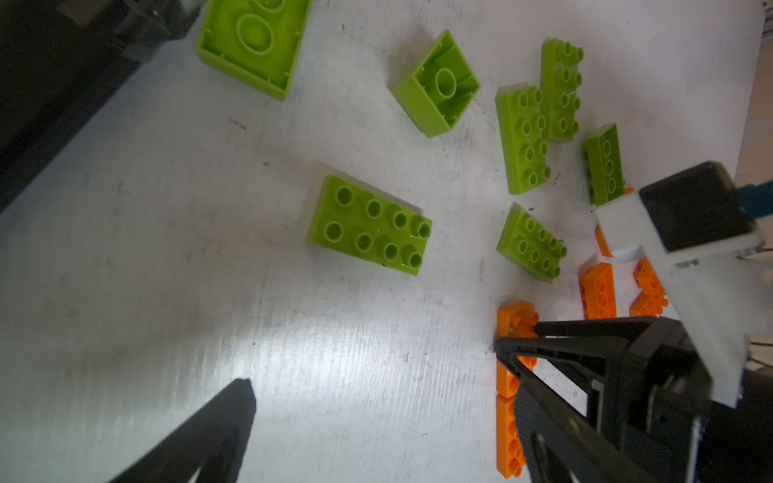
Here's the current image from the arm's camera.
To back off from the orange brick located at (597, 284), should the gripper head left or right in the camera's view?
left

Which way does the small green square brick located at (439, 87) slide in the picture if it's pulled toward the orange brick located at (597, 284), left or right?
right

